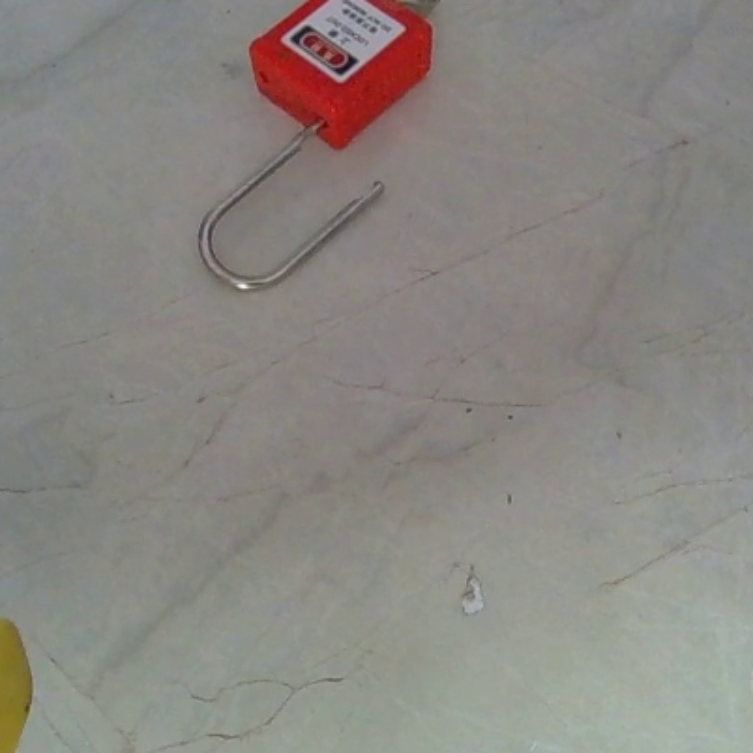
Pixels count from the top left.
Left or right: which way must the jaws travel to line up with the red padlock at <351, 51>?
left
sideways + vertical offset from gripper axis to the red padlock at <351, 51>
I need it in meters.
left: 0.011, then up: 0.065
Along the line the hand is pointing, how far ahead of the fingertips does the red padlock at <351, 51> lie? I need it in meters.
0.179
